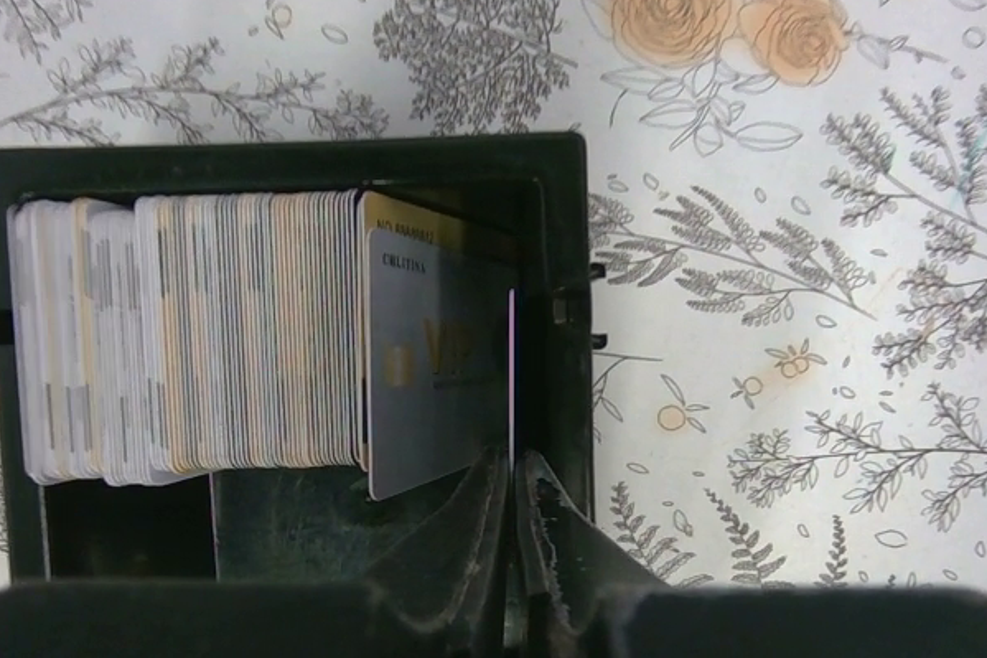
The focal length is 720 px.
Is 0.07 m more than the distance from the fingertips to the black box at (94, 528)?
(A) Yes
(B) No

B

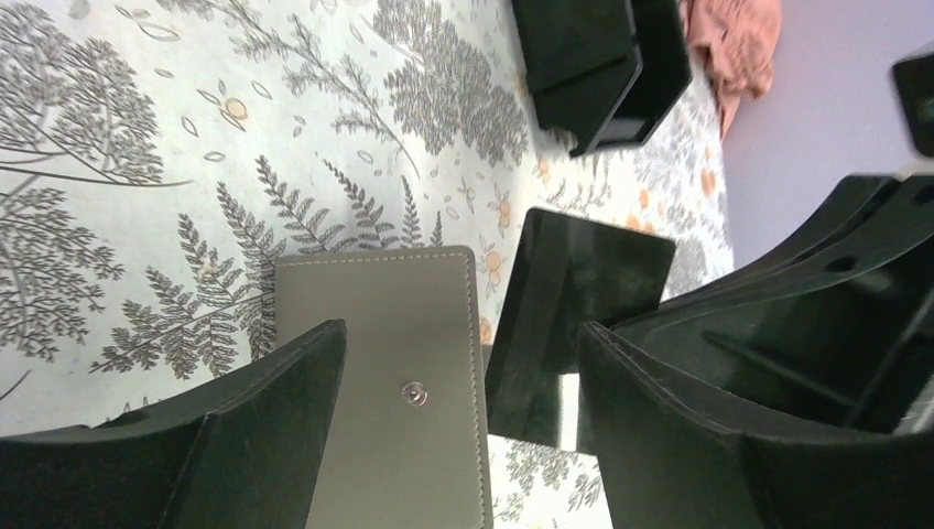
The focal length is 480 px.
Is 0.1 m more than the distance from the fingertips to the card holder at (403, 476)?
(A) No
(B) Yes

B

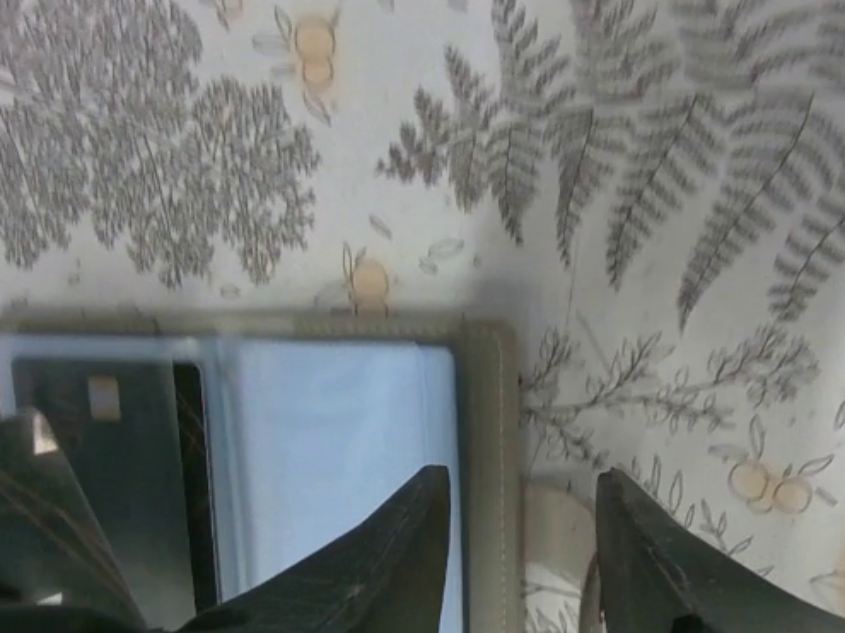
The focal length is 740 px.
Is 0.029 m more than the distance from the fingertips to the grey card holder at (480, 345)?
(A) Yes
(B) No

B

